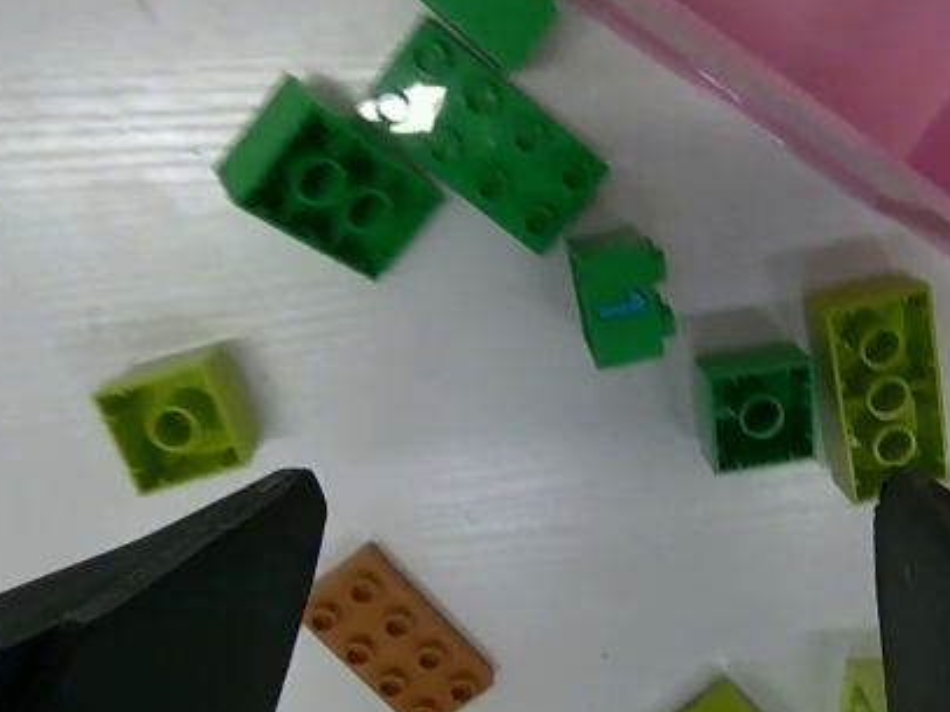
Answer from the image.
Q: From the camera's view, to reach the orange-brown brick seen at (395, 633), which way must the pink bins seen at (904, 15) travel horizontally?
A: Left.
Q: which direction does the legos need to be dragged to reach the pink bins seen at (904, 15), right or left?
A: Right.
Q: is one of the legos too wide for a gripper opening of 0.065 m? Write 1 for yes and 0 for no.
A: 0
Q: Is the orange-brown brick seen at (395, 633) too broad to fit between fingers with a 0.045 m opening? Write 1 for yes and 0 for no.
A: 0
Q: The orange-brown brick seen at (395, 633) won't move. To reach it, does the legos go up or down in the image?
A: Down.
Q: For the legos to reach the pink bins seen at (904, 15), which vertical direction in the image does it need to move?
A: Up.
